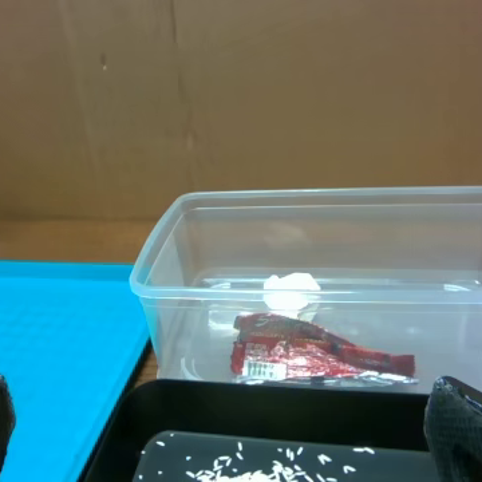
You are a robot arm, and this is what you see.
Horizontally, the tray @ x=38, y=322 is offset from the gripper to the left.
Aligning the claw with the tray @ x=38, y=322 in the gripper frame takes 18.4 cm to the left and 18.8 cm down.
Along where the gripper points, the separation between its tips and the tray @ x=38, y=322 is 29.2 cm.
